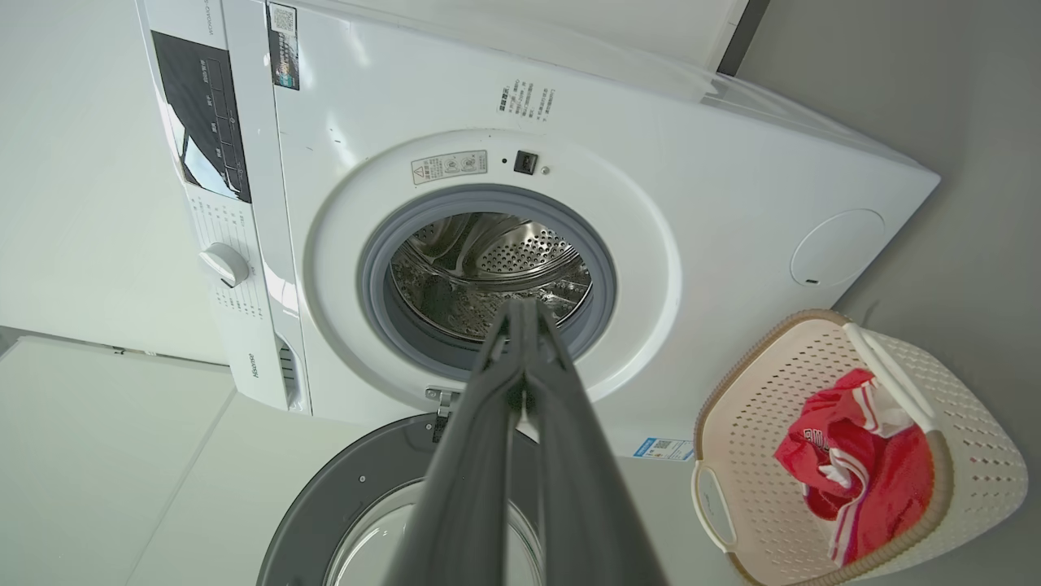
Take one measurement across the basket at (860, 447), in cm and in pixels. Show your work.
Physical span ≈ 31.3 cm
Edge pixels: (727, 554), (952, 374)
Span in the image = sqrt((952 - 727)^2 + (554 - 374)^2) = 288 px
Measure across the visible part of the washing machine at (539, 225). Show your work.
Physical span ≈ 85.6 cm
Edge pixels: (210, 297), (891, 149)
Span in the image = sqrt((891 - 210)^2 + (297 - 149)^2) = 697 px
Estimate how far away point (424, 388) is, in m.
0.665
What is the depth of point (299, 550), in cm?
52.4
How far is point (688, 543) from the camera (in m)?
0.787
